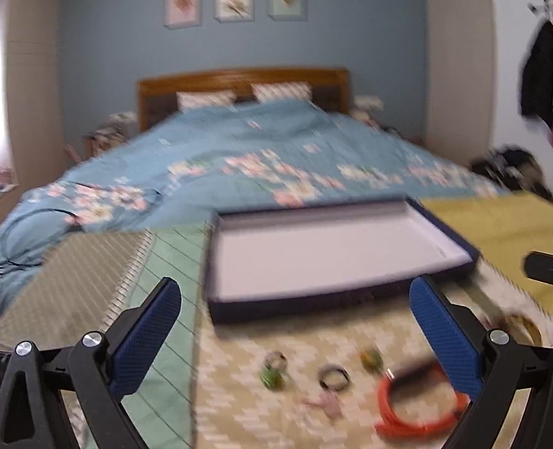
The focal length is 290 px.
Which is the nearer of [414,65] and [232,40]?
[232,40]

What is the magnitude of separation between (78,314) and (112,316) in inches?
1.76

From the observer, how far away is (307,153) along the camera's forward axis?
1136mm

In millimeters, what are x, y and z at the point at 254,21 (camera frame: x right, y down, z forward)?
(-214, -1664, 1911)

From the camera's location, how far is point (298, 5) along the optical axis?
1.867 meters

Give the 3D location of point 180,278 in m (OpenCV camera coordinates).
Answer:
(-0.110, 0.062, 0.309)

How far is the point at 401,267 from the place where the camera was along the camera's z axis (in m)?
0.309

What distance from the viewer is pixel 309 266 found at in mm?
324

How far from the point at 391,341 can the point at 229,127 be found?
150.5 cm

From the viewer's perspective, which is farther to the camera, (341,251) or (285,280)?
(341,251)

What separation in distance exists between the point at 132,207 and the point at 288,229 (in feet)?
1.830

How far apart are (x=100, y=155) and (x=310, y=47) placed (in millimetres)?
2003

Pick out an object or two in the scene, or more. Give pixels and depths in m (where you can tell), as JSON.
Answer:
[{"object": "pink clip", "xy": [328, 404], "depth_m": 0.171}, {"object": "patterned cloth", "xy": [291, 445]}, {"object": "orange bracelet", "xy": [419, 402]}, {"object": "dark ring", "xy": [334, 377]}, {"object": "yellowish bead", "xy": [372, 360], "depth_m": 0.198}, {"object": "shallow box", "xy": [338, 256], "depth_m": 0.338}]

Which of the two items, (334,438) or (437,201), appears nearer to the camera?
(334,438)

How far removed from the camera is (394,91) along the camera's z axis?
226.5 cm

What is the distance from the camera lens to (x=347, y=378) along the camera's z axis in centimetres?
19.0

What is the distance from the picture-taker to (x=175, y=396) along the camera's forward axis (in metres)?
0.174

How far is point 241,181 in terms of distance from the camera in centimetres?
69.5
